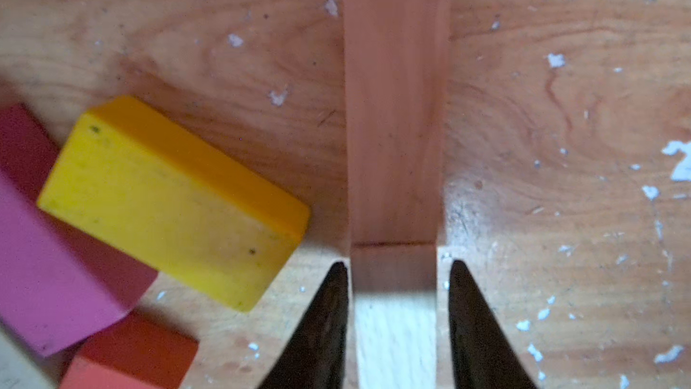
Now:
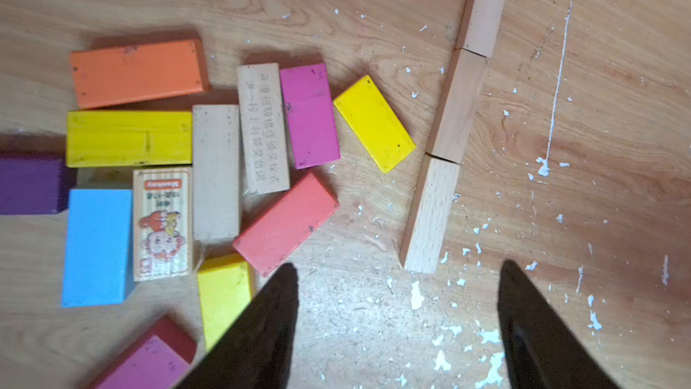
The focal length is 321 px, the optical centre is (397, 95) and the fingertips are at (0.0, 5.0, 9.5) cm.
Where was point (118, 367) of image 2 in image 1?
out of view
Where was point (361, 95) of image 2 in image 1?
[93, 167]
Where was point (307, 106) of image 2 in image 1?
out of view
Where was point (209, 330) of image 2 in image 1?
out of view
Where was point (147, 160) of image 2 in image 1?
out of view
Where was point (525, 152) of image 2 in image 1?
[627, 142]
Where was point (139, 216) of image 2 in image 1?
out of view
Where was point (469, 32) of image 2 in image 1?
out of view
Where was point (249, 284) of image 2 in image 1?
out of view
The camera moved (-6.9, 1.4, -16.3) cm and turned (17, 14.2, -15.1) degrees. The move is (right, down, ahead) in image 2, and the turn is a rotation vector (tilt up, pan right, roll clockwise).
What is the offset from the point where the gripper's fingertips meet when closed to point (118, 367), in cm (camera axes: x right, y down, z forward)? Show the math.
In image 1: out of view, so can't triangulate
Estimated depth ≈ 18.0 cm
Right of the camera ≈ -15.7 cm
Down from the camera ≈ 14.3 cm
From the fingertips = (right, down, depth) - fingertips = (-15.7, 14.3, 18.0) - (0.0, 5.0, 9.5) = (-15.7, 9.3, 8.5) cm
Between the fingers? no
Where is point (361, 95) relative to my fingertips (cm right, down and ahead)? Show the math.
In image 1: (93, 167)
Lens distortion: small
Without the rotation = (93, 167) rotated by (-17, -14.2, 15.1) degrees = (-188, 185)
Parallax in x = -188 - 361 = -549 px
Pixels from centre = -188 - 397 = -585 px
Depth = (focal length × move right - pixels from centre × move ahead) / parallax = (321 × (-6.9) - (-585) × (-16.3)) / (-549) = (-2214.9 - 9535.5) / (-549) = -11750.4 / (-549) = 21.4 cm
Right of the camera = (x - centre x) × depth / focal length = (361 - 397) × 21.4 / 321 = -2.4 cm
Down from the camera = (y - centre y) × depth / focal length = (95 - 95) × 21.4 / 321 = 0.0 cm
From the fingertips = (right, down, depth) - fingertips = (-2.4, 0.0, 21.4) - (0.0, 5.0, 9.5) = (-2.4, -5.0, 11.9) cm
Between the fingers? no
